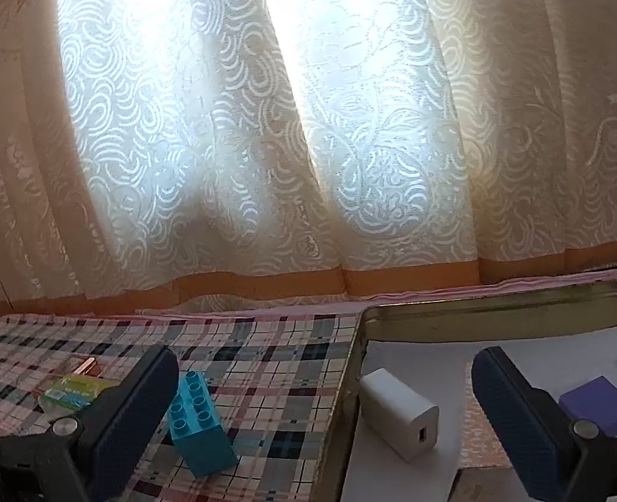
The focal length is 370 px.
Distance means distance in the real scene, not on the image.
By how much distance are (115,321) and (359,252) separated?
320mm

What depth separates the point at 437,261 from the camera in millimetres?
362

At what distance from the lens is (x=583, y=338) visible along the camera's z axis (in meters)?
0.227

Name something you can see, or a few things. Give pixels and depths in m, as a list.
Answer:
- gold tin [439, 305]: 0.260 m

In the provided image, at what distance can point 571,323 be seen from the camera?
0.768 ft

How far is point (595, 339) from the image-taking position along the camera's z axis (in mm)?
220

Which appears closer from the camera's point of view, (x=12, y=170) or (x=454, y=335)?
(x=454, y=335)

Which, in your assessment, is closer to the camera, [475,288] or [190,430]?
[190,430]

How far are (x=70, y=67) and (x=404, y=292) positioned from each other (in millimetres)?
460

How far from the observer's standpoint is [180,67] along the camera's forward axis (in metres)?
0.345

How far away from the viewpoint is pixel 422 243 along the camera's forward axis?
1.167ft

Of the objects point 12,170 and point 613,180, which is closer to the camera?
point 613,180

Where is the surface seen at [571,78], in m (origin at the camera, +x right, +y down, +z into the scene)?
(0.254, -0.167, 0.260)

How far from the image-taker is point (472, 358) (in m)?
0.246

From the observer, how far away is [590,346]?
8.52 inches

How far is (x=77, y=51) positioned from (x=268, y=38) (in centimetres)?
23.1

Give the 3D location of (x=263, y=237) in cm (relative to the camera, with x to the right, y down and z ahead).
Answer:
(-4.6, -1.4, 38.0)

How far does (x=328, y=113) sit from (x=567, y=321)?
0.908 ft
